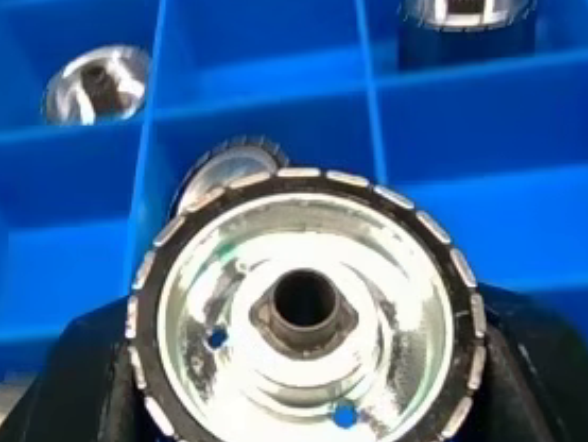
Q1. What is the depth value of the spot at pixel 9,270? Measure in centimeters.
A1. 20.8

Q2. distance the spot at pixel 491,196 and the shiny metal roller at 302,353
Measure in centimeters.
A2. 11.9

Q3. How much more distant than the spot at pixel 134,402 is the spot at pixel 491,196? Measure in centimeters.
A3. 11.2

